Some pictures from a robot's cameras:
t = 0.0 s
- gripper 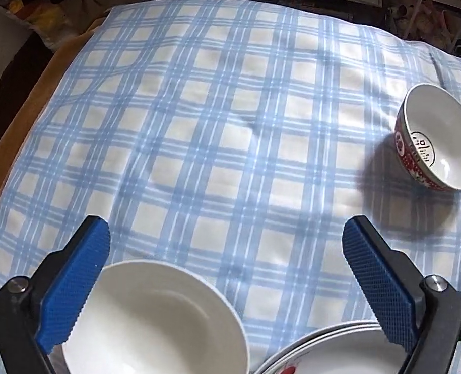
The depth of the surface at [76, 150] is 33 centimetres.
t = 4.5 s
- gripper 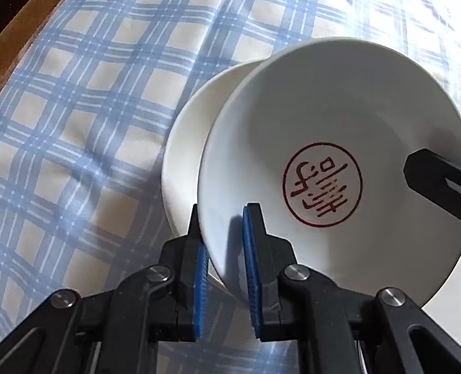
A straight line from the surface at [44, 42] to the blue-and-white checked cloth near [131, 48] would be 10 centimetres long.
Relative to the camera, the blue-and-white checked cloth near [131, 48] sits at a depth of 24 centimetres.
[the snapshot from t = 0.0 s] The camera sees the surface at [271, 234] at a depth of 27 centimetres.
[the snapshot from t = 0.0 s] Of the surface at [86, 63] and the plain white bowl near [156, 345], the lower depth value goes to the plain white bowl near [156, 345].
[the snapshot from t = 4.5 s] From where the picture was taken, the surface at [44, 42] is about 24 centimetres away.
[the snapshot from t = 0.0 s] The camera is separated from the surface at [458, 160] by 27 centimetres.
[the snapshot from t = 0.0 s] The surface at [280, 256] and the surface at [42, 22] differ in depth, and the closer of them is the surface at [280, 256].
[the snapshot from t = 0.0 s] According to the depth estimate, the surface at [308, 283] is 26 centimetres from the camera.
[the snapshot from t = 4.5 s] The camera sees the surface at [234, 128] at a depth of 11 centimetres.
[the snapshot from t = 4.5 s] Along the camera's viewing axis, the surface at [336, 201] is 15 centimetres out.
